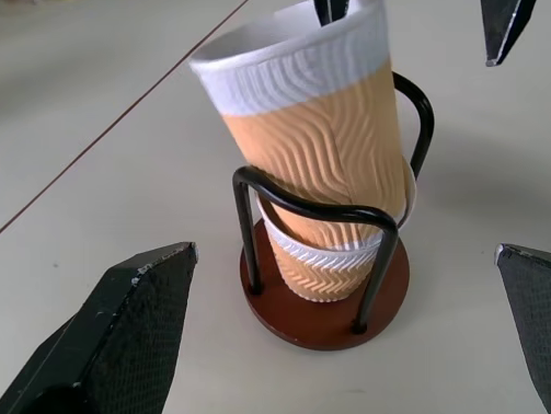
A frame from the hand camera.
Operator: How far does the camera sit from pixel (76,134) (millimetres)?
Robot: About 338 millimetres from the camera.
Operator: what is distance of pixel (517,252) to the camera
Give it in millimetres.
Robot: The camera is 89 millimetres from pixel (517,252).
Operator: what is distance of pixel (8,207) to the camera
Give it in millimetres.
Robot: I'd estimate 301 millimetres.
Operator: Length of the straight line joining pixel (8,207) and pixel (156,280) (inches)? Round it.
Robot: Straight line: 11 inches.
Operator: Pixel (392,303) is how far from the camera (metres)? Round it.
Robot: Close to 0.24 metres.
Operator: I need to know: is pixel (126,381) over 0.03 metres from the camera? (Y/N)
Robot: Y
